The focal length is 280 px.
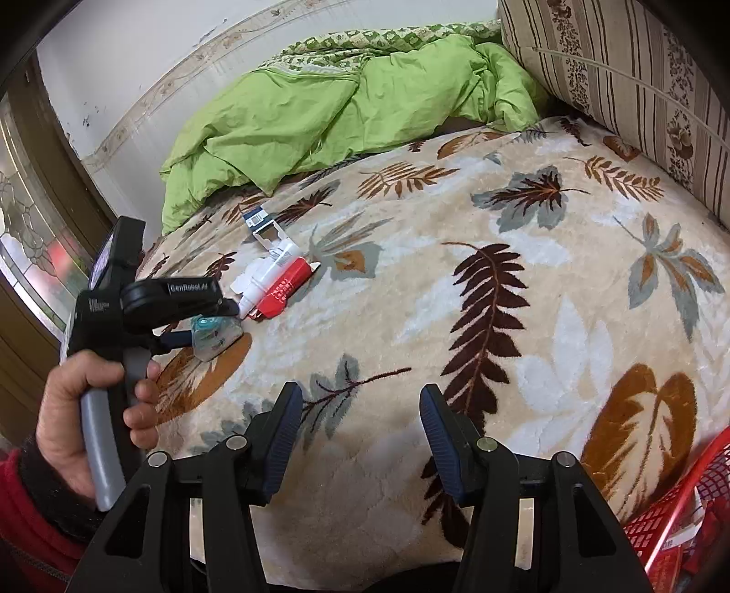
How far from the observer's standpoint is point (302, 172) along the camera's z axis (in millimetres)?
571

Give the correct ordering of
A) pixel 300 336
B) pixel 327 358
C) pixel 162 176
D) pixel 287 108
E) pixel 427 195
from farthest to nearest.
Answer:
pixel 162 176, pixel 287 108, pixel 427 195, pixel 300 336, pixel 327 358

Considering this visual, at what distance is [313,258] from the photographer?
317mm

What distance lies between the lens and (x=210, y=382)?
0.23 m

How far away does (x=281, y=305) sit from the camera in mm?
267

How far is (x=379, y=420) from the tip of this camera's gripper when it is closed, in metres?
0.04

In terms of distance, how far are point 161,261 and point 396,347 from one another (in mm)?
692

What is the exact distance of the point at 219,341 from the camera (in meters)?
0.25

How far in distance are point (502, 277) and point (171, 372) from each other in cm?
34.4

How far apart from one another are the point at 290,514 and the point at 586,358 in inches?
8.08

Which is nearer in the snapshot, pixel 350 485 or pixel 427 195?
pixel 350 485

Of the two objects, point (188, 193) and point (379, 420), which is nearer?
point (379, 420)

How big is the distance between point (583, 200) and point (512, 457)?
0.31 m

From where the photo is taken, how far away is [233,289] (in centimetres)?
30.2

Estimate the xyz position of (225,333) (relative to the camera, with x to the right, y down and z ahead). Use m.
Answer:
(-0.131, 0.018, 0.251)

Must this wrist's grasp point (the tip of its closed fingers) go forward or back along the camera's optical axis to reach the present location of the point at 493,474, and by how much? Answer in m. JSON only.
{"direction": "back", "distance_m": 0.068}

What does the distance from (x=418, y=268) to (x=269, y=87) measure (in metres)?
0.63

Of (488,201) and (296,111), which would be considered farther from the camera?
(296,111)

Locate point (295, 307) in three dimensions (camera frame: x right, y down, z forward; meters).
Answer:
(-0.063, -0.007, 0.266)

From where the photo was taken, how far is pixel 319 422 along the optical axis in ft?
0.56

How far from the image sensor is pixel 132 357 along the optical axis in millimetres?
153

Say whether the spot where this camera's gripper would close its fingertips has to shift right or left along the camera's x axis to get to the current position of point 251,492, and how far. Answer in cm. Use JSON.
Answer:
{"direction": "left", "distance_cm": 3.1}

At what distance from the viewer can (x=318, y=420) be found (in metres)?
0.17

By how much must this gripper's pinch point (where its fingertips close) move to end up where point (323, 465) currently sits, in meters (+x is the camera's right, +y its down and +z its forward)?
(-0.024, 0.055, 0.022)

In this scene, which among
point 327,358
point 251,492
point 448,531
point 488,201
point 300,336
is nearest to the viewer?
point 251,492

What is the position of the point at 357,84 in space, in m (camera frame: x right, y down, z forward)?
(-0.005, -0.528, 0.481)
